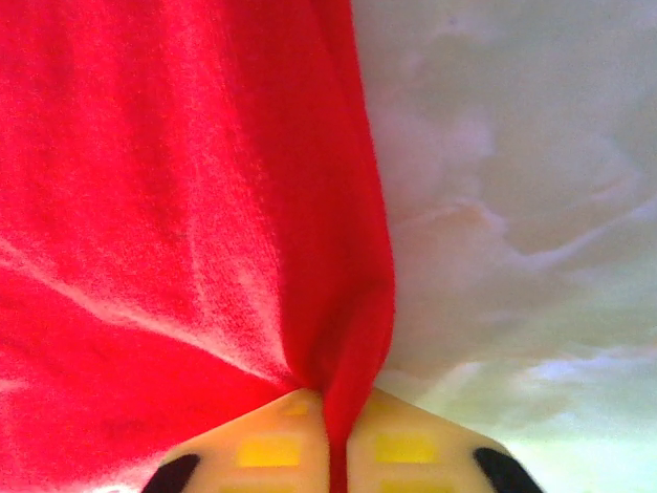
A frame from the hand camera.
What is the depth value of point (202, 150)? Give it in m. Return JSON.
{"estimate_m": 0.073}
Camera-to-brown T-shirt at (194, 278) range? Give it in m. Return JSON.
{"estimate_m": null}
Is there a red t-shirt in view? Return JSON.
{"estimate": true}
